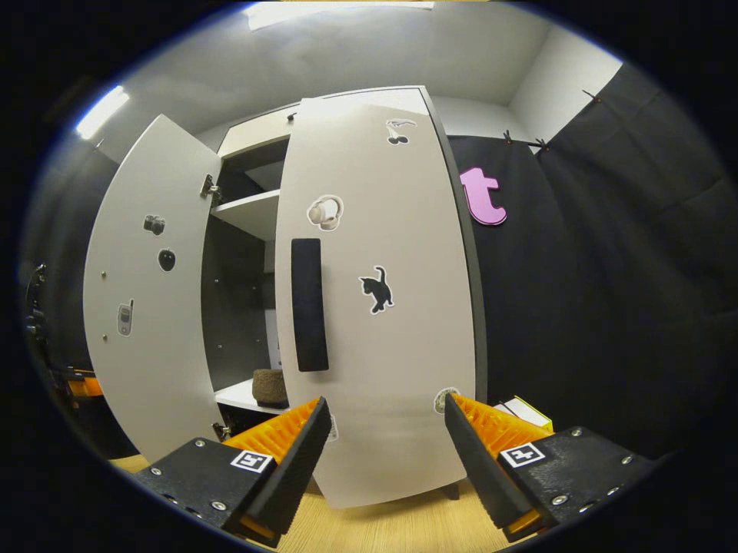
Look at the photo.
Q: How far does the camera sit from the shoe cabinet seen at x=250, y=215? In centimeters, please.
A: 51.6 centimeters
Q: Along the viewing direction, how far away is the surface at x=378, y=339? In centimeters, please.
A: 31.1 centimeters
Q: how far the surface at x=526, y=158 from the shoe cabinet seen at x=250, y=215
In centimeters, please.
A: 115.7 centimeters
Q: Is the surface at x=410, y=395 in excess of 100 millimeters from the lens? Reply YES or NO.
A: YES
